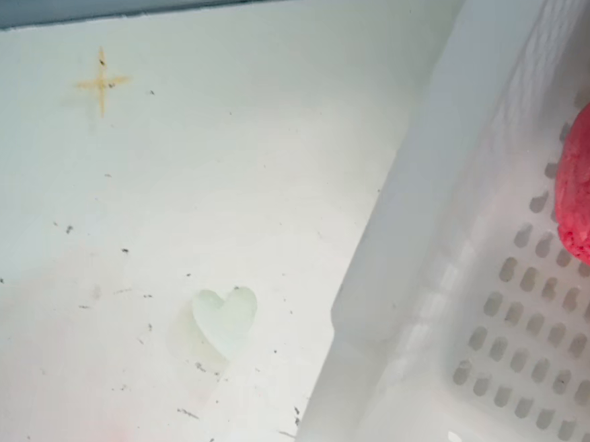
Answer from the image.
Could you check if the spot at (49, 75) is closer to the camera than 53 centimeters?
Yep.
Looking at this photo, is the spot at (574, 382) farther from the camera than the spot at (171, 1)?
Nope.
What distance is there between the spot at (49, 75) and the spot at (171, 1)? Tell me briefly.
The distance is about 7.8 centimeters.
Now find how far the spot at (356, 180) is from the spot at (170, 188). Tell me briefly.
Close to 9.7 centimeters.
